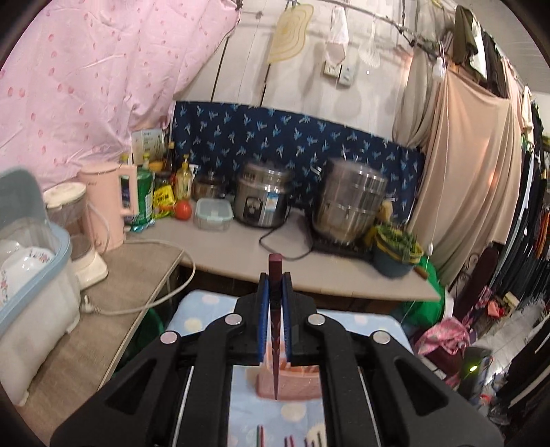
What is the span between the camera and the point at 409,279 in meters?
0.788

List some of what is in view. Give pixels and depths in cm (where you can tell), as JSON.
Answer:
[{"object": "dark red chopstick", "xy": [275, 344]}, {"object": "pink utensil holder", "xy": [292, 382], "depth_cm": 27.8}]

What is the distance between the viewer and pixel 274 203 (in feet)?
2.838

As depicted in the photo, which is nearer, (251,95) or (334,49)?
(334,49)

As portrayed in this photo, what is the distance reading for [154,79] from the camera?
2.128ft

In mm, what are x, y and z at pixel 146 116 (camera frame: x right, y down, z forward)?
(-602, -501, 759)

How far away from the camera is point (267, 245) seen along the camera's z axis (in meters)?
0.808

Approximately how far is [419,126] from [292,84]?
2.527 feet

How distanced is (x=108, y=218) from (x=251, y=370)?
0.547 metres

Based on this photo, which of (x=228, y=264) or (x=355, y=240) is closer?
(x=228, y=264)

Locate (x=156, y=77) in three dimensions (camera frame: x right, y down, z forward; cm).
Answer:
(-51.7, -63.6, 65.2)

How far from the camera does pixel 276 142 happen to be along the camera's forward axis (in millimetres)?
1021

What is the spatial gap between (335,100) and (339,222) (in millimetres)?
732

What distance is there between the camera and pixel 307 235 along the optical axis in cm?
96.4

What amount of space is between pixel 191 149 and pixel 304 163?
625 millimetres

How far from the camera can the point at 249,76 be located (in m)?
0.966

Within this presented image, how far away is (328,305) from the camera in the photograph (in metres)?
0.820

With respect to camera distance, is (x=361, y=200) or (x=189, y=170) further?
(x=189, y=170)
